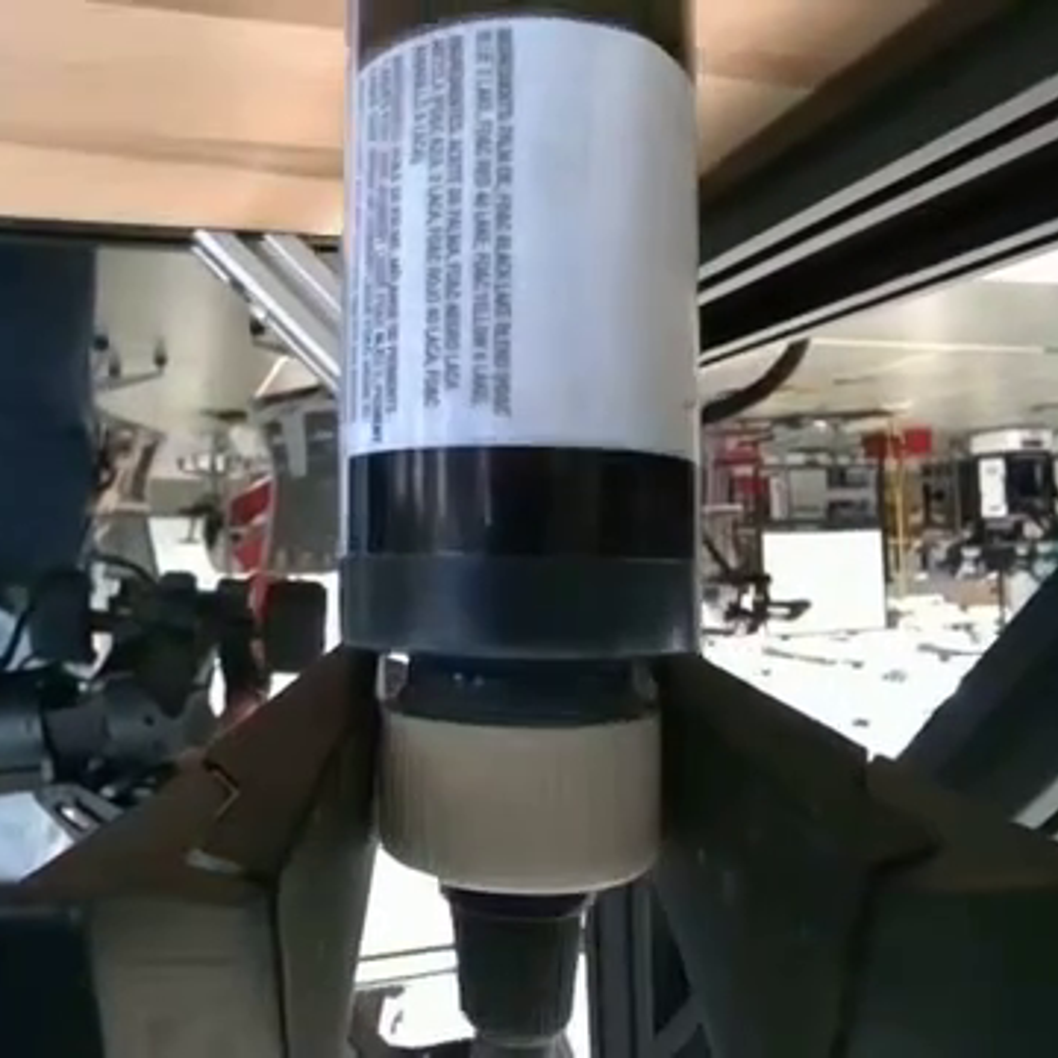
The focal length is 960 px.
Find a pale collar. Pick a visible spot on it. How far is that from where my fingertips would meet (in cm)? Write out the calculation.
Where the fingertips would meet: pixel (527, 693), depth ≈ 10.9 cm
Pale collar: pixel (521, 794), depth ≈ 8.5 cm
Ahead = object depth - fingertip depth = 8.5 - 10.9 = -2.4 cm
Right of the fingertips ≈ -0.3 cm
Down from the fingertips ≈ 0.5 cm
Straight-line distance = √(ahead² + right² + down²) = √((-2.4)² + (-0.3)² + 0.5²) = 2.5 cm
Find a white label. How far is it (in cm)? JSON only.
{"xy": [521, 265], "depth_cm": 8.4}
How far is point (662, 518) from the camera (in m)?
0.087
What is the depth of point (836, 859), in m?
0.067
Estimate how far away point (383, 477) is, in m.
0.089
